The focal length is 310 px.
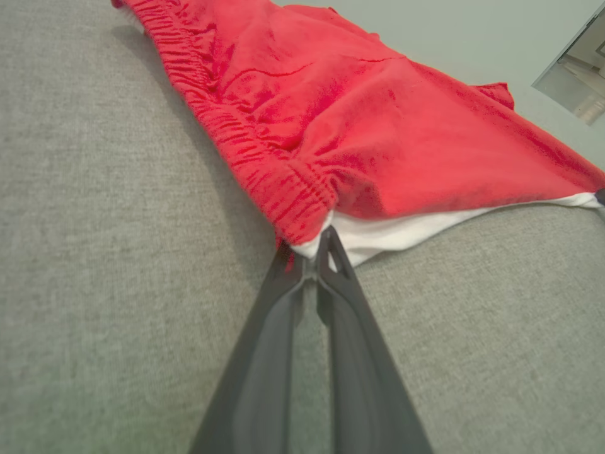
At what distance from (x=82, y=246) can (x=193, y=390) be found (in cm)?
5.2

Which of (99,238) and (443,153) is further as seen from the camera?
(443,153)

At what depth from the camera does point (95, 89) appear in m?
0.13

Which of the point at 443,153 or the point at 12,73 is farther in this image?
the point at 443,153

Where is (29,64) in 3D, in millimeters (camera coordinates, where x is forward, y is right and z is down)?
(123, -116, -69)

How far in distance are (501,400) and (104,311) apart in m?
0.13

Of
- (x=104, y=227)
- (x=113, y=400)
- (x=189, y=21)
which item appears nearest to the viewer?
(x=113, y=400)

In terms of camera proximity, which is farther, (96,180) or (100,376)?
(96,180)

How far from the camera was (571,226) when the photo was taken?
0.20 meters

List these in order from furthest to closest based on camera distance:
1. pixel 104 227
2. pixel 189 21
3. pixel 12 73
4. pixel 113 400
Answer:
1. pixel 189 21
2. pixel 12 73
3. pixel 104 227
4. pixel 113 400

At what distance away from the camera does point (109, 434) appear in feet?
0.23

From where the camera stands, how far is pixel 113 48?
14.7cm

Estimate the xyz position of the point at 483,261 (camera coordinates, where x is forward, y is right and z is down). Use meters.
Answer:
(0.146, 0.086, 0.016)

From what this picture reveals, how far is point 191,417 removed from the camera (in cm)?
7.6

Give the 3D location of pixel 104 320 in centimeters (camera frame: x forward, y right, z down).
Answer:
(8.0, -5.2, 2.5)

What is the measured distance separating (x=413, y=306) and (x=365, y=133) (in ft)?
0.28

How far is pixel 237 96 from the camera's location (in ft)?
0.47

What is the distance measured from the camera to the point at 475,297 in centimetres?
13.1

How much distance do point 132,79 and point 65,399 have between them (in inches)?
5.11

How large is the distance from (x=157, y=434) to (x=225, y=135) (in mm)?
97

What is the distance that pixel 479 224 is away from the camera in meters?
0.16

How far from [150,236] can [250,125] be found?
65 mm

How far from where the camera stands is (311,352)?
95 millimetres
